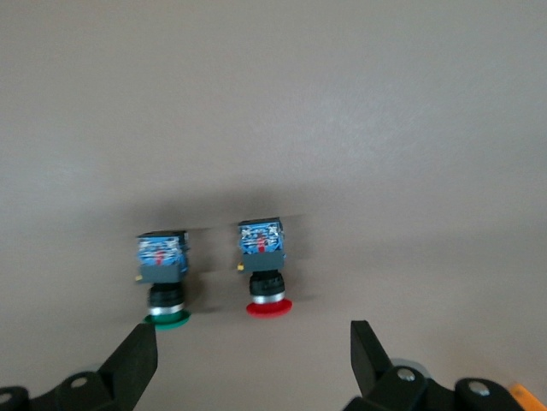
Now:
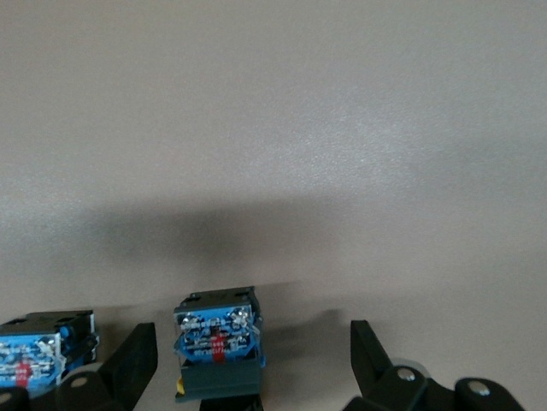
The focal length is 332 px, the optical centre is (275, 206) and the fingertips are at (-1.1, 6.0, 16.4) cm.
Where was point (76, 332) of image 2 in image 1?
[181, 239]
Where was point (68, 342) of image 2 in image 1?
[179, 243]
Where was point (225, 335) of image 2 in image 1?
[265, 237]
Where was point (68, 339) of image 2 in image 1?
[179, 242]
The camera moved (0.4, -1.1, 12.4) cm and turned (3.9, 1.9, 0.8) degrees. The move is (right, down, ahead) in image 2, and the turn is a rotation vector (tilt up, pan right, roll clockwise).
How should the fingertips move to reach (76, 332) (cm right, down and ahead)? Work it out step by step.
Match in image 1: (181, 239)
Lens distortion: small
Without the rotation = (181, 239) rotated by (-3.9, -1.9, -0.8) degrees = (169, 264)
Shift in x = 169 - 76 = 93 px
Pixels from centre = 169 - 275 = -106 px
Depth = (focal length * move right - pixels from centre * move ahead) / shift = (332 * 0.4 - (-106) * 12.4) / 93 = (132.8 - (-1314.4)) / 93 = 1447.2 / 93 = 15.6 cm
Right of the camera = (x - centre x) * depth / focal length = (76 - 275) * 15.6 / 332 = -9.4 cm
Down from the camera = (y - centre y) * depth / focal length = (332 - 206) * 15.6 / 332 = 5.9 cm
Offset = (right, down, depth) - fingertips = (-9.4, 5.9, 15.6) - (-1.1, 6.0, 16.4) = (-8.3, -0.1, -0.8) cm
Is that point where the fingertips would close? no
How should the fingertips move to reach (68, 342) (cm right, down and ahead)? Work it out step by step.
Match in image 1: (179, 243)
Lens distortion: small
Without the rotation = (179, 243) rotated by (-3.9, -1.9, -0.8) degrees = (167, 268)
Shift in x = 167 - 68 = 99 px
Pixels from centre = 167 - 275 = -108 px
Depth = (focal length * move right - pixels from centre * move ahead) / shift = (332 * 0.4 - (-108) * 12.4) / 99 = (132.8 - (-1339.2)) / 99 = 1472 / 99 = 14.9 cm
Right of the camera = (x - centre x) * depth / focal length = (68 - 275) * 14.9 / 332 = -9.3 cm
Down from the camera = (y - centre y) * depth / focal length = (342 - 206) * 14.9 / 332 = 6.1 cm
Offset = (right, down, depth) - fingertips = (-9.3, 6.1, 14.9) - (-1.1, 6.0, 16.4) = (-8.2, 0.1, -1.5) cm
Is that point where the fingertips would close? no
